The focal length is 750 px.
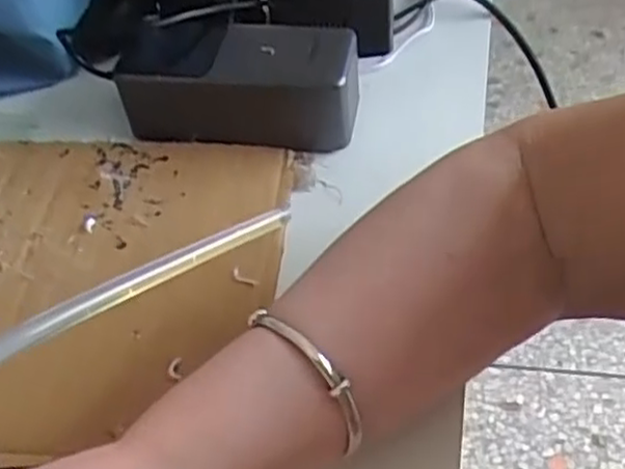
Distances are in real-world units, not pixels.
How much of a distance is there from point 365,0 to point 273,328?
0.270m

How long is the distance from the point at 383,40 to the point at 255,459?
1.064 feet

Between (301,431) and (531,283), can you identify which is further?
(531,283)

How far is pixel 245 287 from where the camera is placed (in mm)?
372

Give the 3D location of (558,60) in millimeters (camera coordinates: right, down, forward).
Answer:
(575, -407, 1751)

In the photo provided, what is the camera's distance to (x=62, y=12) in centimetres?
48.5

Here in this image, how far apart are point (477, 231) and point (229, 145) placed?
7.77 inches

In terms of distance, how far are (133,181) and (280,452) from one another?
0.220 meters

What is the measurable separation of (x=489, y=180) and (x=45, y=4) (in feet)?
1.060

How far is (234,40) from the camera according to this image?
1.397 ft

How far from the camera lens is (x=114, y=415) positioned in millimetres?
324

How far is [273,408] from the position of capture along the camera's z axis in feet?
0.801

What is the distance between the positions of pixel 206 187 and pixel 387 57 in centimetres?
15.5

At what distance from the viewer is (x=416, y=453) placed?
29.2cm

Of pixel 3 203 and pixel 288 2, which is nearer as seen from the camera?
pixel 3 203

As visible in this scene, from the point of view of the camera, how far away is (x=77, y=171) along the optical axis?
432 millimetres

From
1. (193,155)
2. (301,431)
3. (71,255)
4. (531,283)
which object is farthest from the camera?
(193,155)

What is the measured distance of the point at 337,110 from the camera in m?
0.411

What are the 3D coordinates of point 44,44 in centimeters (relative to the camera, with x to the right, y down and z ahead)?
(-16.8, -12.0, 47.7)

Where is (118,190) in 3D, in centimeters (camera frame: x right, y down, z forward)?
(-10.5, -2.4, 41.3)

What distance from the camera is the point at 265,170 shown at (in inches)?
16.72

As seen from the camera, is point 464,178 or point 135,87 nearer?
point 464,178

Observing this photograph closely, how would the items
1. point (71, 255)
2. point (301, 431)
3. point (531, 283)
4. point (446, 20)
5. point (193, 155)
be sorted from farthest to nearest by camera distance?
point (446, 20) → point (193, 155) → point (71, 255) → point (531, 283) → point (301, 431)
